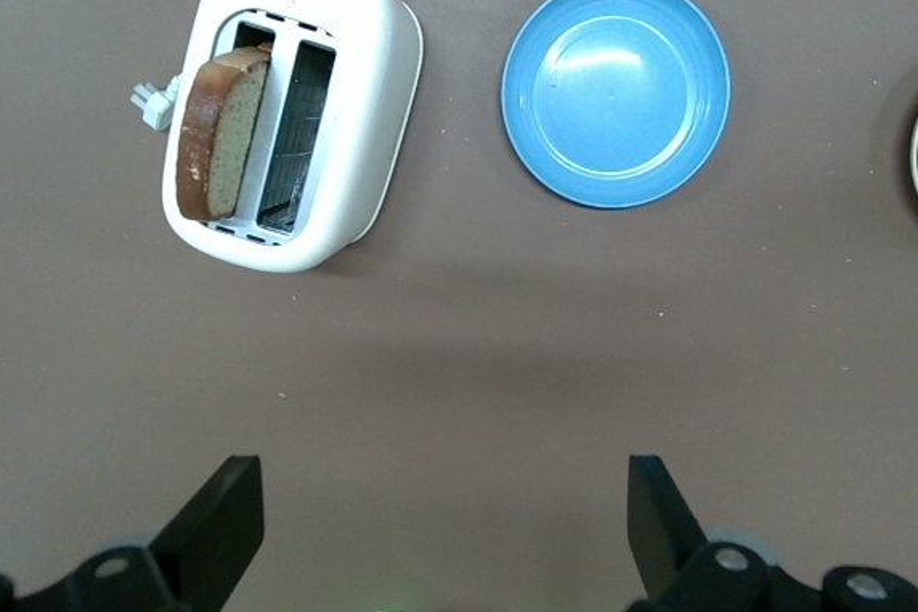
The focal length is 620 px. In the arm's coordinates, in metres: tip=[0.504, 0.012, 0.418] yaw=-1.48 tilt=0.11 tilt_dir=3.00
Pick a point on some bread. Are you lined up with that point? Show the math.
Bread: at (222, 105)
Where the gripper would land: (487, 210)
Error right in the image: about -0.144 m
Error up in the image: about 0.098 m
Image right, in the arm's axes = (cos(yaw), sin(yaw)) = (cos(-1.48), sin(-1.48)) = (0.091, -0.996)
Image up, in the arm's axes = (-sin(yaw), cos(yaw)) = (0.996, 0.091)
Move = error right * image right + error up * image up = -0.144 * (0.091, -0.996) + 0.098 * (0.996, 0.091) = (0.085, 0.152) m
New position = tip + move = (0.504, 0.012) + (0.085, 0.152) = (0.589, 0.164) m
Distance to move = sqrt(0.085^2 + 0.152^2) = 0.174 m
Lined up (within 0.02 m)? 0.174 >= 0.02, so no
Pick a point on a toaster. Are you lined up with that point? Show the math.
Toaster: at (344, 40)
Where the gripper would land: (487, 210)
Error right in the image: about -0.087 m
Error up in the image: about 0.138 m
Image right, in the arm's axes = (cos(yaw), sin(yaw)) = (cos(-1.48), sin(-1.48)) = (0.091, -0.996)
Image up, in the arm's axes = (-sin(yaw), cos(yaw)) = (0.996, 0.091)
Move = error right * image right + error up * image up = -0.087 * (0.091, -0.996) + 0.138 * (0.996, 0.091) = (0.130, 0.099) m
New position = tip + move = (0.504, 0.012) + (0.130, 0.099) = (0.634, 0.111) m
Distance to move = sqrt(0.130^2 + 0.099^2) = 0.163 m
Lined up (within 0.02 m)? 0.163 >= 0.02, so no
